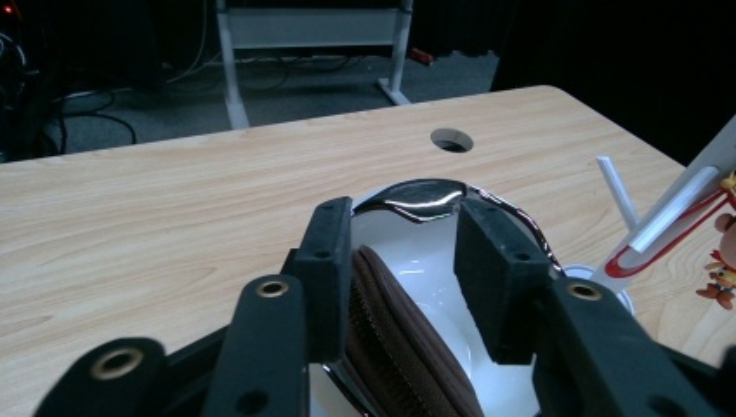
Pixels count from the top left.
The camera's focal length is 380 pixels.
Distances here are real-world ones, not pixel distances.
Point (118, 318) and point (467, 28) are 2.41 m apart.
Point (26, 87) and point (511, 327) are 1.89 m apart.
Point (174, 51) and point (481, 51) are 1.79 m apart.
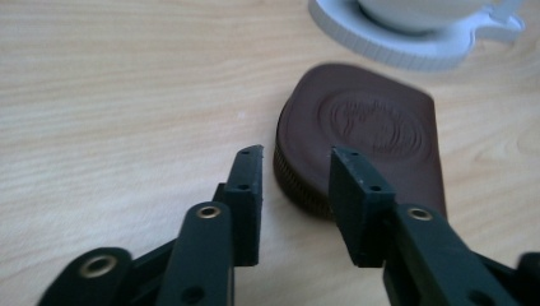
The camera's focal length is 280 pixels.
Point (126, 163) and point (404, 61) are 0.23 m apart.
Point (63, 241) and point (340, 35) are 0.25 m apart.
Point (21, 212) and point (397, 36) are 0.29 m apart.
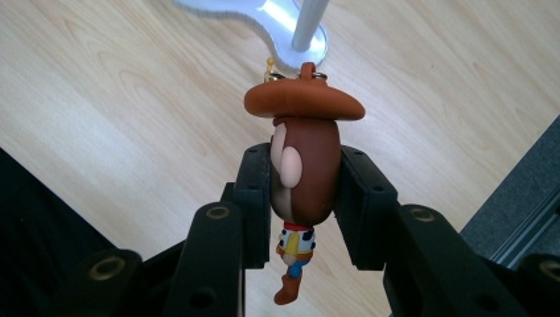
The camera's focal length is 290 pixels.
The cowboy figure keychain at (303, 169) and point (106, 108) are 0.29 m apart.
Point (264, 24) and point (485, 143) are 0.29 m apart.
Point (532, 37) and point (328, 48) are 0.25 m apart.
